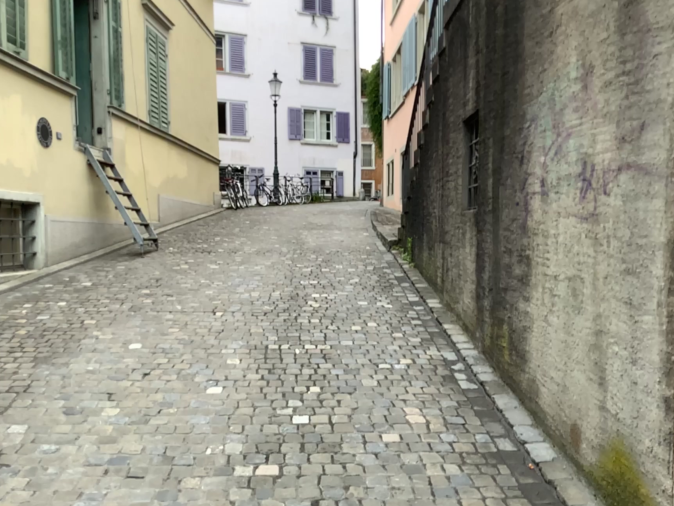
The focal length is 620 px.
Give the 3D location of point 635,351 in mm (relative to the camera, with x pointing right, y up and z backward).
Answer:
(1106, -366, -2297)

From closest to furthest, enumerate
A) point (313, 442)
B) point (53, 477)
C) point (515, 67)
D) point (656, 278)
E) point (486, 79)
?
point (656, 278), point (53, 477), point (313, 442), point (515, 67), point (486, 79)

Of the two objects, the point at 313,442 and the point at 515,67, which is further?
the point at 515,67

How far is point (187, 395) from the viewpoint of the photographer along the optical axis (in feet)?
12.1

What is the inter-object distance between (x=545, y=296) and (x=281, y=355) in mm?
2049

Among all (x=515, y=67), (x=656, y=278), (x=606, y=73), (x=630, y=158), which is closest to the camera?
(x=656, y=278)

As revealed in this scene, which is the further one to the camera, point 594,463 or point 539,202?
point 539,202

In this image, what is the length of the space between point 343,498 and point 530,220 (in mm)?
1788

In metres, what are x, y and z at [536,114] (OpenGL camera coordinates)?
(1.07, 0.74, -3.33)

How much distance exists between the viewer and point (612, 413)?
2473 millimetres

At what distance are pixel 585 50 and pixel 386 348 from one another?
2.65 m

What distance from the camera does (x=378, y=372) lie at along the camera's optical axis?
165 inches

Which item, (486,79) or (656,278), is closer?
(656,278)

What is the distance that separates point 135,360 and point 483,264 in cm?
256

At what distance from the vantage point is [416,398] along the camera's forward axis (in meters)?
3.78

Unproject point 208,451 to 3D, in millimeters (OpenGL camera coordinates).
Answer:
(-634, -980, -3021)

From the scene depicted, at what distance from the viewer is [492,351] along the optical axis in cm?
414

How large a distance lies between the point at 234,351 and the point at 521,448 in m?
2.24

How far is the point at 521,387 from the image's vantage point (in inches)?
140

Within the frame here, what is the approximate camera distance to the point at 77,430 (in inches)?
125

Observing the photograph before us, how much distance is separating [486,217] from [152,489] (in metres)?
2.77

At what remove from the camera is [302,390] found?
151 inches

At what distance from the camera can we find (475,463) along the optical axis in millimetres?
3018
